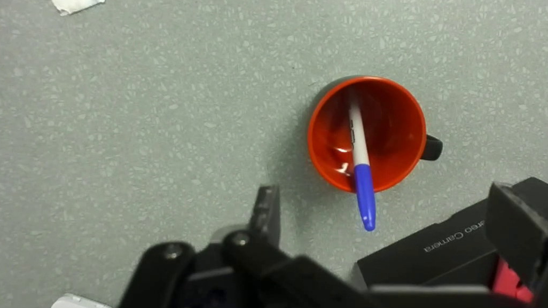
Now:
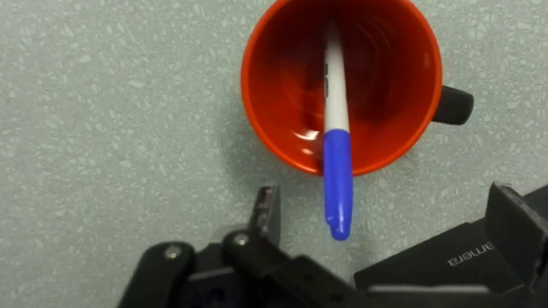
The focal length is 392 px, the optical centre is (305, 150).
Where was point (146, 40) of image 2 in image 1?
[219, 95]
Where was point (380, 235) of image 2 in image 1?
[376, 233]
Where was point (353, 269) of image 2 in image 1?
[356, 257]
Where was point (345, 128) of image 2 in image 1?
[367, 163]
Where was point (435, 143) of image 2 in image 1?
[415, 168]
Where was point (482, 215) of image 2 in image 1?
[446, 218]
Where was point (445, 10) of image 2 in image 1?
[423, 81]
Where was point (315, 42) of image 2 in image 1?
[340, 103]
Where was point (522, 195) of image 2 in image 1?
[472, 204]
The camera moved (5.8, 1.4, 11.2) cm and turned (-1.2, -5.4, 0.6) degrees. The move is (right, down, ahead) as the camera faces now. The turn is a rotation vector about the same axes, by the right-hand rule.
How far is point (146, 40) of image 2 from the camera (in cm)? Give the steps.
In image 1: (219, 95)
Lens distortion: small
Corrected for the turn = (219, 95) rotated by (1.2, 5.4, -0.6) degrees = (256, 88)
Shift in x = 256 - 146 = 110 px
Pixels from centre = 256 - 305 = -49 px
Depth = (focal length · move right - pixels from centre · move ahead) / shift = (392 · 5.8 - (-49) · 11.2) / 110 = (2273.6 - (-548.8)) / 110 = 2822.4 / 110 = 25.7 cm
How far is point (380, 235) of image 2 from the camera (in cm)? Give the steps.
In image 1: (376, 233)
Lens distortion: small
Corrected for the turn = (376, 233) rotated by (1.2, 5.4, -0.6) degrees = (415, 225)
Shift in x = 415 - 380 = 35 px
Pixels from centre = 415 - 305 = 110 px
Depth = (focal length · move right - pixels from centre · move ahead) / shift = (392 · 5.8 - 110 · 11.2) / 35 = (2273.6 - 1232) / 35 = 1041.6 / 35 = 29.8 cm
